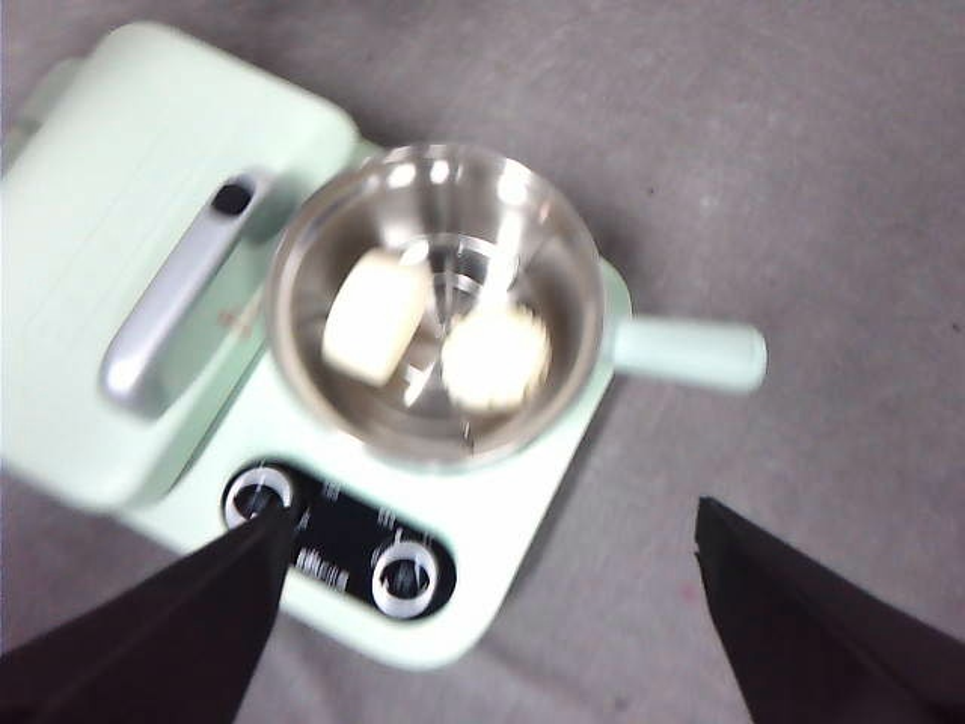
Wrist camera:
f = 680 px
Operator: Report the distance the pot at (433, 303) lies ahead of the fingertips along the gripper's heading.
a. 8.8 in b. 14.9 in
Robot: a
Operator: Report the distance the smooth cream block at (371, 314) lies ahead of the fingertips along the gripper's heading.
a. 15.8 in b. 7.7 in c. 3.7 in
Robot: b
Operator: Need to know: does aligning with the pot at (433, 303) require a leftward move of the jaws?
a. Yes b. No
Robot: a
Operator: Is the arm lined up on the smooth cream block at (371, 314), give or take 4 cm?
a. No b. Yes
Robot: a
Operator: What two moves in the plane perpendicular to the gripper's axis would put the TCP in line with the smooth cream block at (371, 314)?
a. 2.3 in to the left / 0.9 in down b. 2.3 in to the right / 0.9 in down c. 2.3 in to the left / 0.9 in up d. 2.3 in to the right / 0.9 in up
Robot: a
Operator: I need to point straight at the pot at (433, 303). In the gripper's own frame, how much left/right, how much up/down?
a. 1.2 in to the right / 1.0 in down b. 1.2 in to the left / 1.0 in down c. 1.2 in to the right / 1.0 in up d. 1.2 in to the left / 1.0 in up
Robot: b
